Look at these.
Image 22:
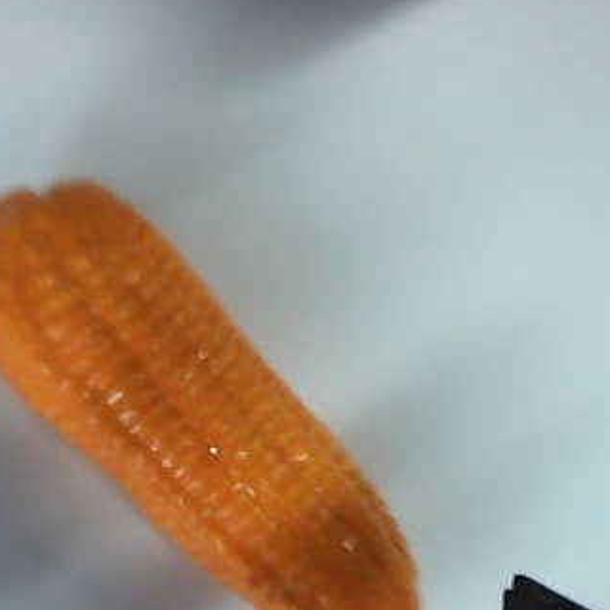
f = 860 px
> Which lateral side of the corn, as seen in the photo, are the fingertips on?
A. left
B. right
B
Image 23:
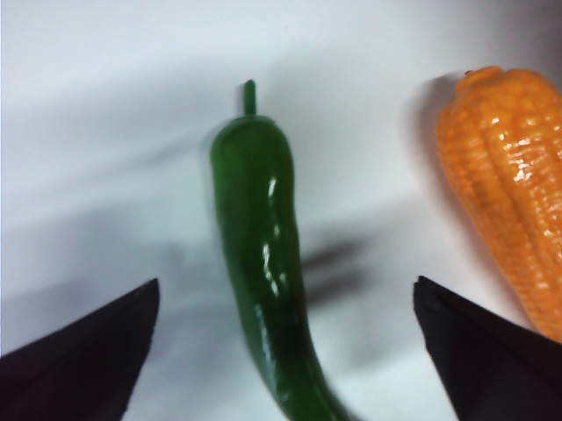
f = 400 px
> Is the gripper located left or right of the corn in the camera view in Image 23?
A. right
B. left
B
